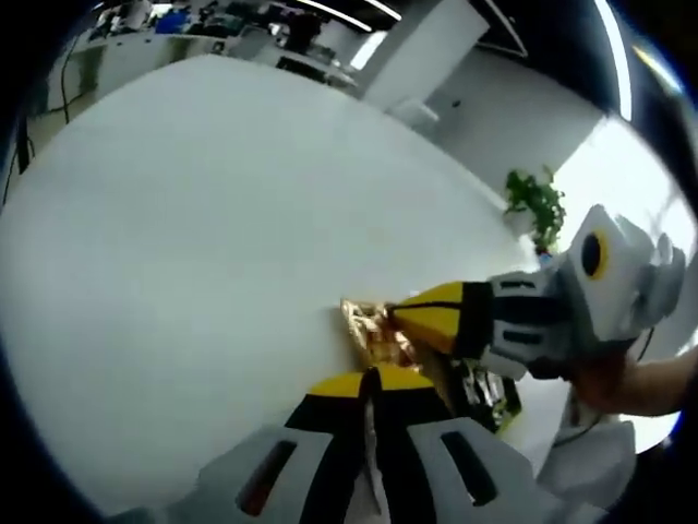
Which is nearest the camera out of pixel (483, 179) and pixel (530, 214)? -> pixel (530, 214)
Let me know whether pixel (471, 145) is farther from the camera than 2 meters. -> yes
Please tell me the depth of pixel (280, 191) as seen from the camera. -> approximately 0.189 meters
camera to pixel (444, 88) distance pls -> approximately 2.611 meters
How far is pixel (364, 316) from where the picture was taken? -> approximately 0.147 meters
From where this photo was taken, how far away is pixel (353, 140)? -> approximately 0.381 meters
